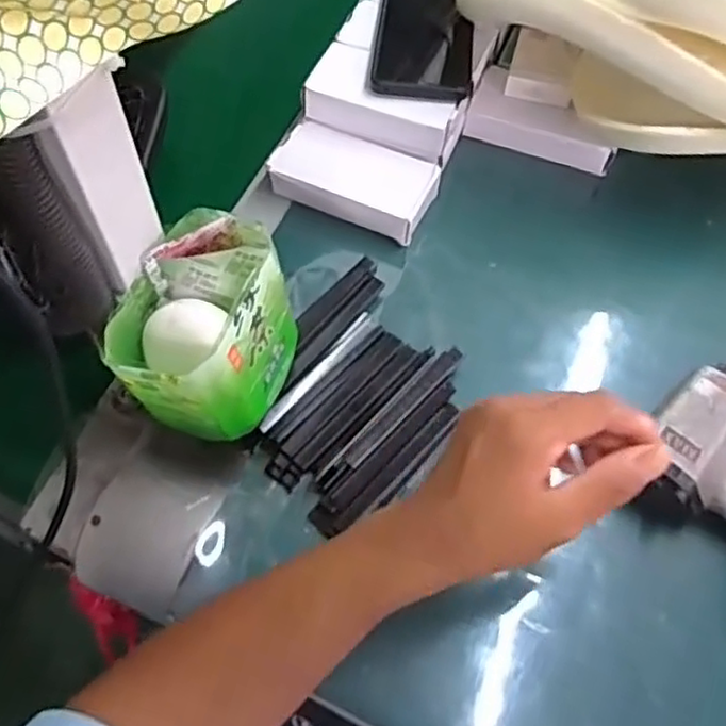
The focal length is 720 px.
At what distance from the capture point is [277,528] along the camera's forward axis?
46.2 centimetres

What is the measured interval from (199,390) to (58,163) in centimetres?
13.4

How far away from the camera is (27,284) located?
0.506 m

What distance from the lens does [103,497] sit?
0.459 metres

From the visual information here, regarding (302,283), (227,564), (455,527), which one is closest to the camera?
(455,527)

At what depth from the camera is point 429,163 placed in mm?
560

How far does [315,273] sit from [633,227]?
267mm

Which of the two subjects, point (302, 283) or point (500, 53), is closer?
point (302, 283)

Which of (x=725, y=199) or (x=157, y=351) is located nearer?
(x=157, y=351)

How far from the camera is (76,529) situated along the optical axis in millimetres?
451

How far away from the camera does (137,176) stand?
0.349 metres

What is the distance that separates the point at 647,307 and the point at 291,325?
32.1 centimetres

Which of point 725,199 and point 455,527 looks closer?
point 455,527

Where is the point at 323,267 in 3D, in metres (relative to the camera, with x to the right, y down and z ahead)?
(-0.033, -0.078, 0.573)

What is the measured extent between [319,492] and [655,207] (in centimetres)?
36.6

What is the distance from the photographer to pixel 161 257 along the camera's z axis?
1.281 ft

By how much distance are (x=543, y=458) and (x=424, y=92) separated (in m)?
0.333

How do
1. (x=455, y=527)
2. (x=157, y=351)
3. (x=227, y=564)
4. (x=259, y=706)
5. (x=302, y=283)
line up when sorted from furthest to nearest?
(x=302, y=283)
(x=227, y=564)
(x=157, y=351)
(x=259, y=706)
(x=455, y=527)

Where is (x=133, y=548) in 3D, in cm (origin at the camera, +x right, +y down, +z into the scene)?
(-14.4, 11.4, 45.2)

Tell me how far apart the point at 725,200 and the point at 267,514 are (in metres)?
0.431

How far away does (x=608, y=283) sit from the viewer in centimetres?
61.3

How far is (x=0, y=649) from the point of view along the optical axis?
127.7cm

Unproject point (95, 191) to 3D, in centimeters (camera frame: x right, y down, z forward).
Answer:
(-12.6, -8.1, 32.2)
